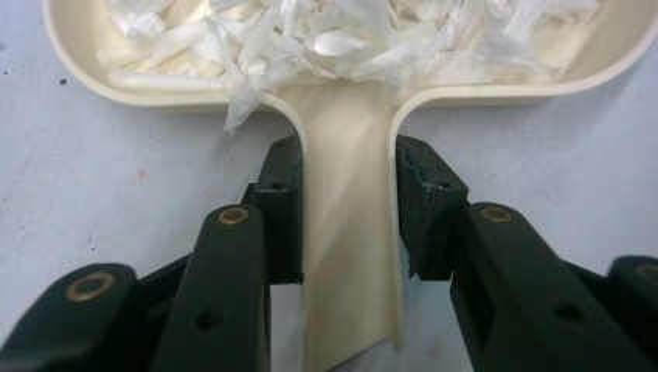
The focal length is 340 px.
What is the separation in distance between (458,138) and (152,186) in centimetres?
10.5

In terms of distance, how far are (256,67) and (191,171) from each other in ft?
0.143

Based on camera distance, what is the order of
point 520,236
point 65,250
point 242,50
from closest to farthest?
point 520,236
point 242,50
point 65,250

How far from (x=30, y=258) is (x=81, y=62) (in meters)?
0.073

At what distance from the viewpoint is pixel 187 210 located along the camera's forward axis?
115 millimetres

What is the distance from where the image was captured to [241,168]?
4.51 inches

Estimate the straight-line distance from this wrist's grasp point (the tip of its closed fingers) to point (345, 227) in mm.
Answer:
19

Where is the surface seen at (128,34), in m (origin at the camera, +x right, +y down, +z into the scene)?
(-0.060, -0.046, 0.100)

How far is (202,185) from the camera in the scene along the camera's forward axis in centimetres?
11.5

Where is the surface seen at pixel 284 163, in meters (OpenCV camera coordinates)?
(-0.011, -0.006, 0.084)

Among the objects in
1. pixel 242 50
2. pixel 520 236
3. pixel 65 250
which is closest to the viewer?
pixel 520 236

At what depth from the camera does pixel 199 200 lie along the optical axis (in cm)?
11.5

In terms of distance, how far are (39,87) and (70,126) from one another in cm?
1.9

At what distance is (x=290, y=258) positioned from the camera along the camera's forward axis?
77 mm

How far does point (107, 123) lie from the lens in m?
0.119

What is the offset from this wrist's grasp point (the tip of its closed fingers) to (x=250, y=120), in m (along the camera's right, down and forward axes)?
(-0.031, -0.017, 0.004)

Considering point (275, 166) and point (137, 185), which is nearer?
point (275, 166)

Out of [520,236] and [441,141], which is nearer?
[520,236]

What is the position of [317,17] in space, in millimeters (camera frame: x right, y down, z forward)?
(-3, -47, 93)

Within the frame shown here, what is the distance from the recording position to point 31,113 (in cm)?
12.1

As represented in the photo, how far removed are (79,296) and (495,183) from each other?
11.0 centimetres

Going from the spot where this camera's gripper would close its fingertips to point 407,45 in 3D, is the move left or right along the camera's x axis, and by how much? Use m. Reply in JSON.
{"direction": "right", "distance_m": 0.017}

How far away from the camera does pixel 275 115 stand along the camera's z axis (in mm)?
107

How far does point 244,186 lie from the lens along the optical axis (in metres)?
0.114

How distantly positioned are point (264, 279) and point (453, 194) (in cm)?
4.3

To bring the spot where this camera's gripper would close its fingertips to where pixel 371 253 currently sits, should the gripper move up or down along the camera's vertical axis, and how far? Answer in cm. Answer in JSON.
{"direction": "down", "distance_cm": 2.4}
